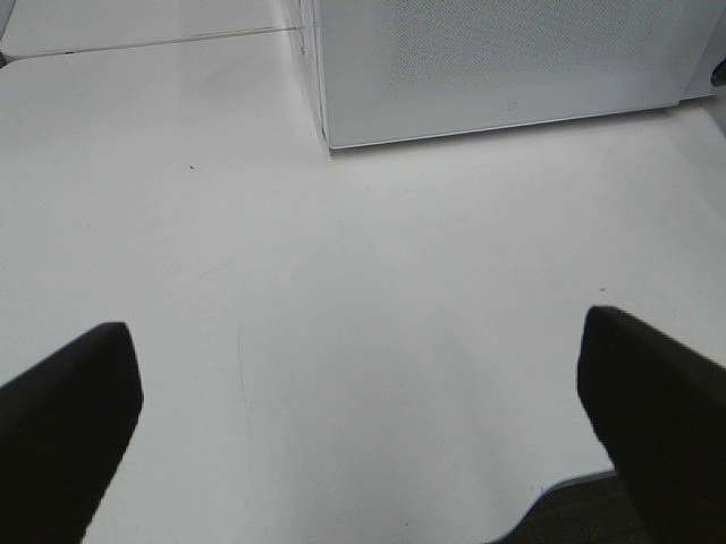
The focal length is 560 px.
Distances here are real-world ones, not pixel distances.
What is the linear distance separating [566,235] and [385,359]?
203 millimetres

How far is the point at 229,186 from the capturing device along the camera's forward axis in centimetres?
53.8

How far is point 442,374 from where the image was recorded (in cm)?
40.7

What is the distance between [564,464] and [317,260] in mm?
240

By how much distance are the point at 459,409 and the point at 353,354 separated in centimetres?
8.6

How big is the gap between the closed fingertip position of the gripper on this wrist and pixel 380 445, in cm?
27.3

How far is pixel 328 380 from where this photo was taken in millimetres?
405

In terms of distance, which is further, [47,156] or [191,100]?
[191,100]

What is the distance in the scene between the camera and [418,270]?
46.9cm

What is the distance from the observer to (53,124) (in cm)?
60.2

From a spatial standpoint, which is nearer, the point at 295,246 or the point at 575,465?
the point at 575,465

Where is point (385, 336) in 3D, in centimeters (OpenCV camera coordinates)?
(1.9, 6.8, 42.8)

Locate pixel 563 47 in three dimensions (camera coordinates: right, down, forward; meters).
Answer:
(0.182, -0.180, 0.508)

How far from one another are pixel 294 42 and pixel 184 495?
541 mm

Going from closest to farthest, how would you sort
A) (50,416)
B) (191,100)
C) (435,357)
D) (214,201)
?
(50,416), (435,357), (214,201), (191,100)

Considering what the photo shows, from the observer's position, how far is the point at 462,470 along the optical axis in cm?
36.3

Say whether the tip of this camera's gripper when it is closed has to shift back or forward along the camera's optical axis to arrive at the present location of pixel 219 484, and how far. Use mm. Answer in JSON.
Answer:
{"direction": "forward", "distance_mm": 239}

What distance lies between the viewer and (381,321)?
437mm

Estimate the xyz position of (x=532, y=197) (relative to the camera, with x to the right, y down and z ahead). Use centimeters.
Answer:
(16.0, -4.6, 52.4)

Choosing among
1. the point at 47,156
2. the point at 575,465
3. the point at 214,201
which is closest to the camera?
the point at 575,465

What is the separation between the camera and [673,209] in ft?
1.679

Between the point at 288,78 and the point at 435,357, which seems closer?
the point at 435,357

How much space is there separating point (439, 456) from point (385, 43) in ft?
1.065

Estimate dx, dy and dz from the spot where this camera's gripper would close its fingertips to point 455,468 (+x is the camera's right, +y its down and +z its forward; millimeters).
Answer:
(61, 112, 243)

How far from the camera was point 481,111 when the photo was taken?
54.9cm

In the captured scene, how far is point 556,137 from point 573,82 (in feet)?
0.195

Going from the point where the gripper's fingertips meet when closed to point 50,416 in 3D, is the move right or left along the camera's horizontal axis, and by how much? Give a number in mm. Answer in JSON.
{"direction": "left", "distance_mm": 49}
